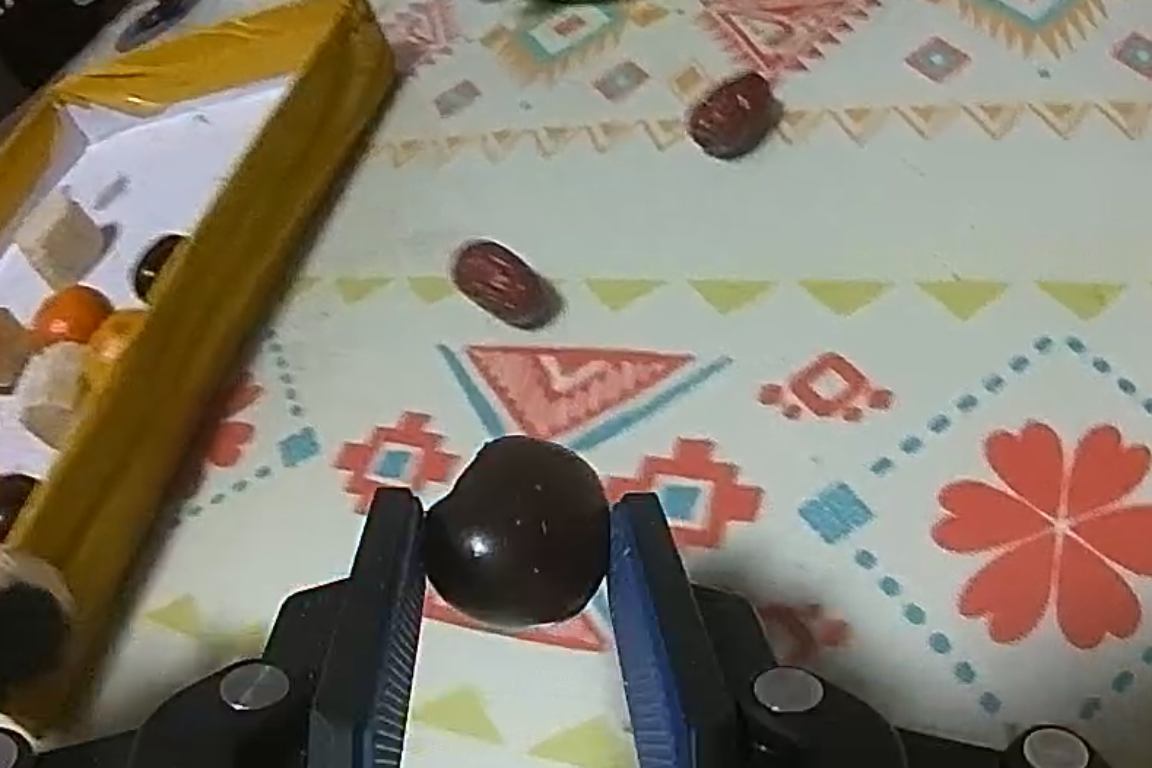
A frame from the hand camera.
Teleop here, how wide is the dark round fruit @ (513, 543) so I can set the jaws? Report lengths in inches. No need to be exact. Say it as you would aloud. one inch
